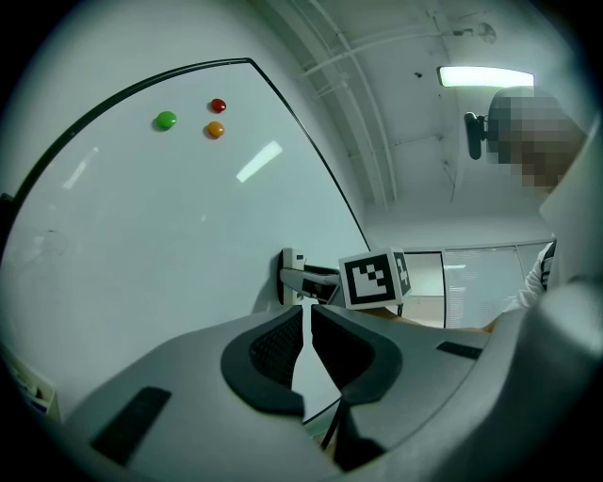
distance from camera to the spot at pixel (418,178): 1.98 m.
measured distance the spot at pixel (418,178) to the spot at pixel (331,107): 1.86 m.
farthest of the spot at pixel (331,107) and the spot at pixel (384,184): The spot at pixel (384,184).
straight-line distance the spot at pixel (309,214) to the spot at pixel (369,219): 2.51 m.
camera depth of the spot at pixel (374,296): 0.14 m.
